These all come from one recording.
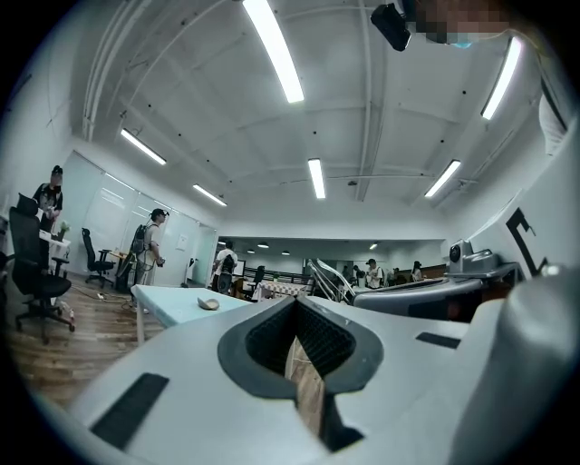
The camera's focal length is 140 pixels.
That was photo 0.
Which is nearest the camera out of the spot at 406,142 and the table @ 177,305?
the table @ 177,305
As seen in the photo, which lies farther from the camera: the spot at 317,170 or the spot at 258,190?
the spot at 258,190
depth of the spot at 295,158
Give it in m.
approximately 3.0 m
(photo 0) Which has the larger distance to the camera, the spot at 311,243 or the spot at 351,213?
the spot at 311,243
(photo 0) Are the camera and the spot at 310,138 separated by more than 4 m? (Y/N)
N
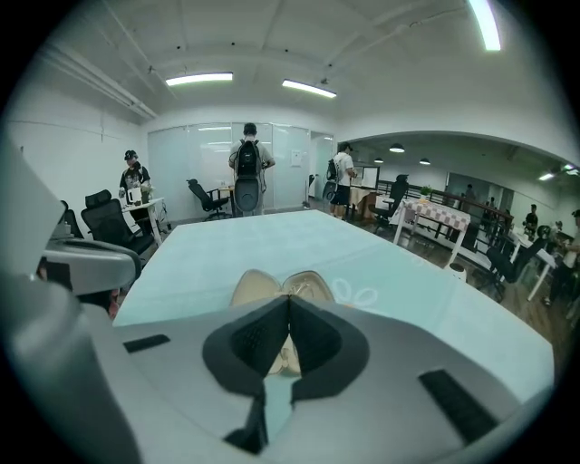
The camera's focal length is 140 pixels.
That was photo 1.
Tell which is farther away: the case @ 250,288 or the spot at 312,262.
the spot at 312,262
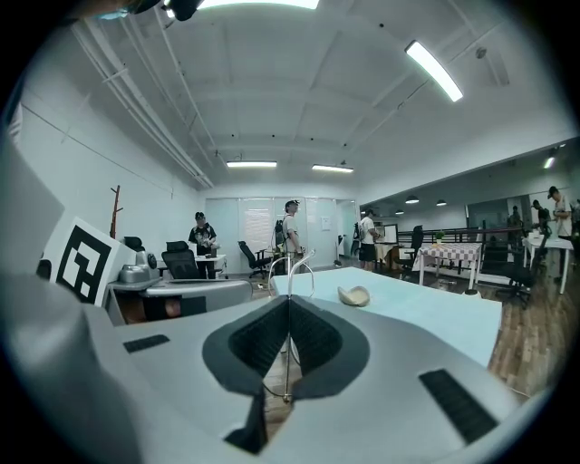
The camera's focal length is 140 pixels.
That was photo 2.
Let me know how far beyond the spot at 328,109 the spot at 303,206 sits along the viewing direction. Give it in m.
approximately 2.0 m
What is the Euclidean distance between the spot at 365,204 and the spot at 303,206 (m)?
approximately 2.2 m
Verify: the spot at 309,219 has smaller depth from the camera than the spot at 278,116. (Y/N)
N
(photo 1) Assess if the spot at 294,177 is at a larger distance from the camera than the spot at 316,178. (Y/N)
N
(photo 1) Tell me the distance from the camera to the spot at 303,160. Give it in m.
approximately 3.6 m
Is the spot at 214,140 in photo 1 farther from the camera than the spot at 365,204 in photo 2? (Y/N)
N
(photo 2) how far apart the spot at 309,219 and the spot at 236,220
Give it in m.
approximately 2.2 m
